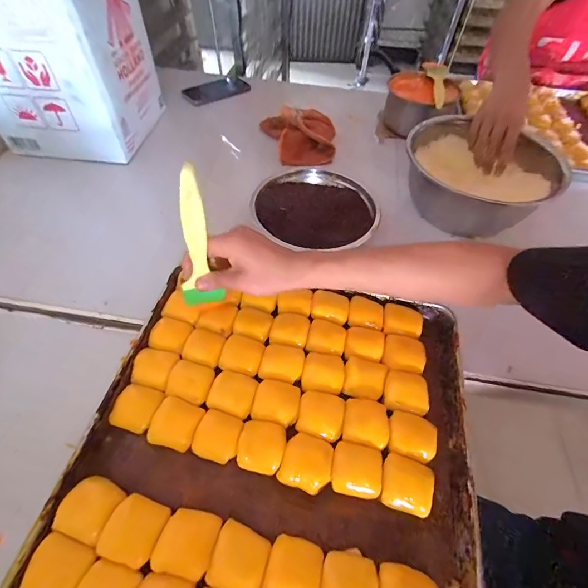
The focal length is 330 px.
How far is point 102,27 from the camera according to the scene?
540 mm

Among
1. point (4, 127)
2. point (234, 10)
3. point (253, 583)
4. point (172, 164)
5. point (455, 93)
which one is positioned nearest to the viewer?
point (253, 583)

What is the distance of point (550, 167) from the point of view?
21.50 inches

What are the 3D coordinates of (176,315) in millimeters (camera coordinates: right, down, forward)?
(-155, 28, 437)

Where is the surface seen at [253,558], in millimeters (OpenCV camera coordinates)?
(-37, 240, 300)

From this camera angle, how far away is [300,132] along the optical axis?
69.4 cm

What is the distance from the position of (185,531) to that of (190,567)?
28 mm

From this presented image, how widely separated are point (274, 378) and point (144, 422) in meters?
0.15

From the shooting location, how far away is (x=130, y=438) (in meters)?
0.36

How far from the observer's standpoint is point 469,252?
0.35 m

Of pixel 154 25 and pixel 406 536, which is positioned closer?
pixel 406 536

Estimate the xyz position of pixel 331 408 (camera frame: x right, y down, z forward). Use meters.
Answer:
(0.043, 0.131, 0.378)

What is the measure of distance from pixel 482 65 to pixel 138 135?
1.03 metres

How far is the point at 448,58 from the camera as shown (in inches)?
83.96

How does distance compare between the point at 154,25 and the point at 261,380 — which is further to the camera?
the point at 154,25

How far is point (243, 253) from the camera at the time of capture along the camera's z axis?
13.79 inches

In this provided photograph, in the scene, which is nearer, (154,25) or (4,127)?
(4,127)

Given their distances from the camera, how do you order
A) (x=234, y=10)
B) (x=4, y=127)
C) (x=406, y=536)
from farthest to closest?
(x=234, y=10), (x=4, y=127), (x=406, y=536)

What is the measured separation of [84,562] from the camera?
29.1cm

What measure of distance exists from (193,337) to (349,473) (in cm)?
24.0

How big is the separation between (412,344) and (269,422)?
0.20m

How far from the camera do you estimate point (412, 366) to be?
0.41 m

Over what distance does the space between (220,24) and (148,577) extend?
1.12 metres
